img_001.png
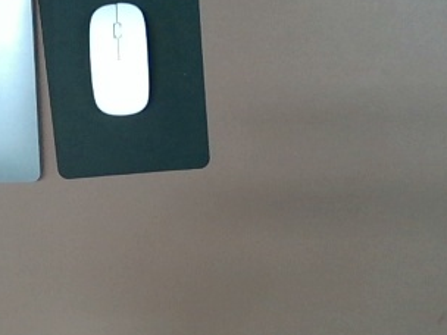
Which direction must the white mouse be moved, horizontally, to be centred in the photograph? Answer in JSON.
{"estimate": "right"}
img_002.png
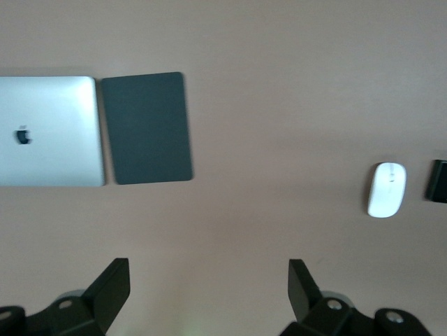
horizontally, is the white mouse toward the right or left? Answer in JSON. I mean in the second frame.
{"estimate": "right"}
